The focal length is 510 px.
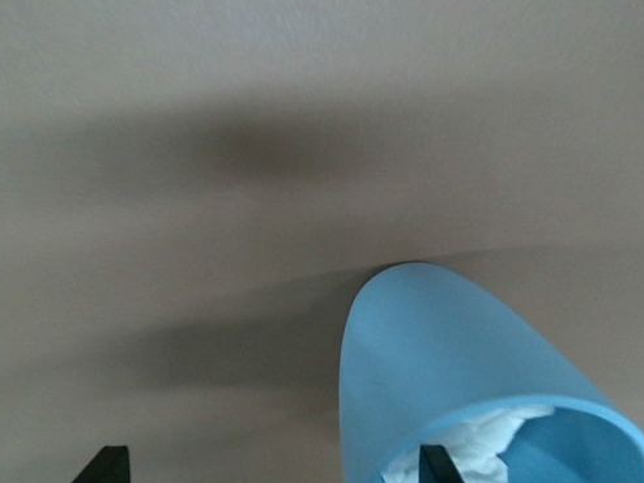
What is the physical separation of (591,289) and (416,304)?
0.094 metres

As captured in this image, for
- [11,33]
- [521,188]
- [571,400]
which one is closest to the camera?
[571,400]

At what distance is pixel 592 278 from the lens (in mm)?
213

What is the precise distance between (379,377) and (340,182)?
0.075m

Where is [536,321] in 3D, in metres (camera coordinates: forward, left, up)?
(0.219, -0.092, -0.035)

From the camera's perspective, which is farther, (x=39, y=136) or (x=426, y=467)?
(x=39, y=136)

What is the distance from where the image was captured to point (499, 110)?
0.605ft

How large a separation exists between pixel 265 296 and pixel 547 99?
128 mm

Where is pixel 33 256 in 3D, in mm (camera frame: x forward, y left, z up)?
(189, 110, -6)

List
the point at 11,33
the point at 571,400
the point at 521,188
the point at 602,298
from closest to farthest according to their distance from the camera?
the point at 571,400 < the point at 11,33 < the point at 521,188 < the point at 602,298

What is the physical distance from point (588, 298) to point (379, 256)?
0.094m

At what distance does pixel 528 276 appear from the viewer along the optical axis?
0.690 feet

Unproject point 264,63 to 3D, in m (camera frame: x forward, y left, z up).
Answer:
(0.171, 0.019, 0.059)

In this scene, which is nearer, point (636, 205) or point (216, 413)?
point (636, 205)

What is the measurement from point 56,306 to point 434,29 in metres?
0.174

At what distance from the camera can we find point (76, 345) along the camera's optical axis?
0.670ft

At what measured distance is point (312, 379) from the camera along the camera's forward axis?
8.68 inches

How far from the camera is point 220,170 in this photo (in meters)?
0.183

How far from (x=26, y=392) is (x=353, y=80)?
186 millimetres

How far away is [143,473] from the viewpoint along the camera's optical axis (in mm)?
232

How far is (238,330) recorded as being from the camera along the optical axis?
20.8 centimetres

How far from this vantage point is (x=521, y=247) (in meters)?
0.205

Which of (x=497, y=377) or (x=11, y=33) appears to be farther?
(x=11, y=33)
